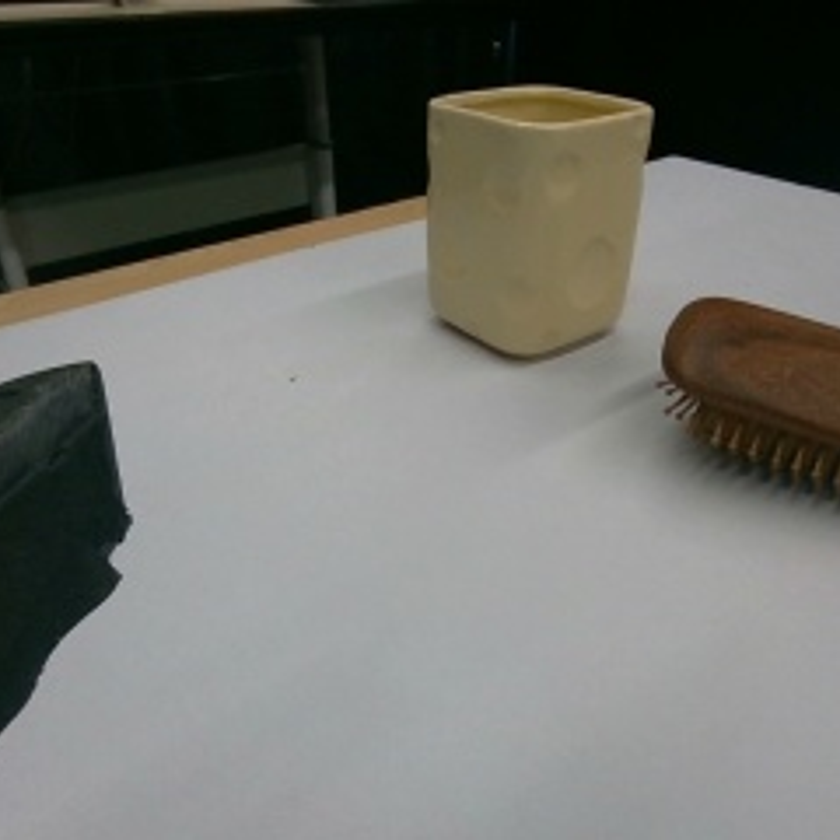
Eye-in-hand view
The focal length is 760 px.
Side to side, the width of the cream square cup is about 9.7 cm.
